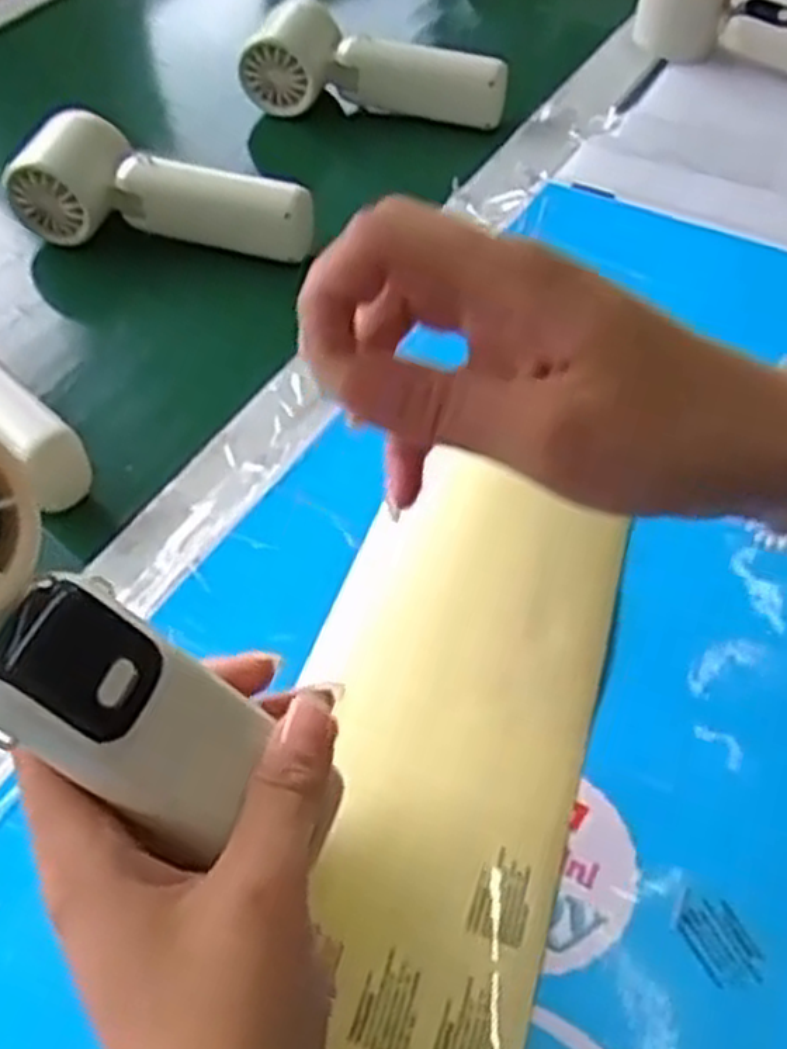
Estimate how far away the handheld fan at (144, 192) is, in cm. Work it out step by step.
Edges: (2, 175), (312, 198)
True size ≈ 16.6 cm
Size in the image = sqrt((312 - 2)^2 + (198 - 175)^2) = 311 px
Focal length ≈ 1060 px
Depth = focal length * true size / size in the image = 1060 * 16.6 / 311 = 56.6 cm
